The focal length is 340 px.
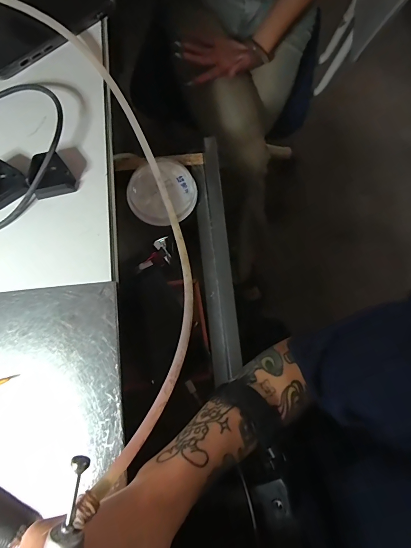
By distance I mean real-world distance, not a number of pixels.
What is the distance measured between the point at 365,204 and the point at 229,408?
113.2cm

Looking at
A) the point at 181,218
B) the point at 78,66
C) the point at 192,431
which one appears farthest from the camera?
the point at 181,218

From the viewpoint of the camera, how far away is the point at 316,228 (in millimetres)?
1248

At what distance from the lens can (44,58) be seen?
32.3 cm

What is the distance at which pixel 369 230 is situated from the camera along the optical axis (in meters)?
1.219

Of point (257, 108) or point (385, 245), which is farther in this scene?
point (385, 245)

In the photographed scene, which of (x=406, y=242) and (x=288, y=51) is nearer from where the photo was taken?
(x=288, y=51)

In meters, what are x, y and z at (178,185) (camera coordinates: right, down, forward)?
(-0.034, -0.111, 0.420)

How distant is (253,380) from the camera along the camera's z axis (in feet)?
1.020

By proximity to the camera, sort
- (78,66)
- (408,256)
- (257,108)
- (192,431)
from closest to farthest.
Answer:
(192,431) → (78,66) → (257,108) → (408,256)

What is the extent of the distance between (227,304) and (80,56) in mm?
297

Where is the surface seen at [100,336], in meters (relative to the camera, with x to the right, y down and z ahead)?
(-0.087, 0.051, 0.273)

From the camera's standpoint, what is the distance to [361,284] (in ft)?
3.987

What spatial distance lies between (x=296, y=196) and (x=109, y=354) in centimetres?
110.2

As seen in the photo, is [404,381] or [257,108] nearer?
[404,381]

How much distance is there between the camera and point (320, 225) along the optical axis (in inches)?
49.00

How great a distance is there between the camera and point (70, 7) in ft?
1.098

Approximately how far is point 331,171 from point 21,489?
4.063 ft

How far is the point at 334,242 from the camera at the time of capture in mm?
1237

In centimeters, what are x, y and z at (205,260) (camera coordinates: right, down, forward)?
(0.0, -1.7, 41.4)

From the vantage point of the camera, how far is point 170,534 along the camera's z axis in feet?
0.696

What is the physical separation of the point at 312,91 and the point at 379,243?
0.623m

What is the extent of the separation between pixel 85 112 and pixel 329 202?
1.073 metres
